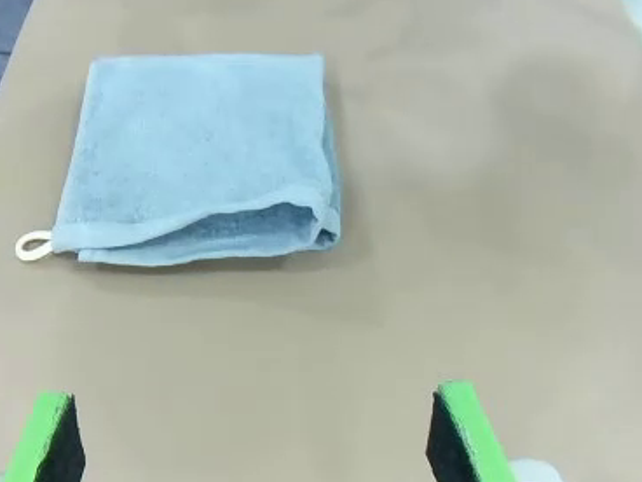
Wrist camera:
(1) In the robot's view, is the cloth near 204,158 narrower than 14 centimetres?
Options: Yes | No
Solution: No
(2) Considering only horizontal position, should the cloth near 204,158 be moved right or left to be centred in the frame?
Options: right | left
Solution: right
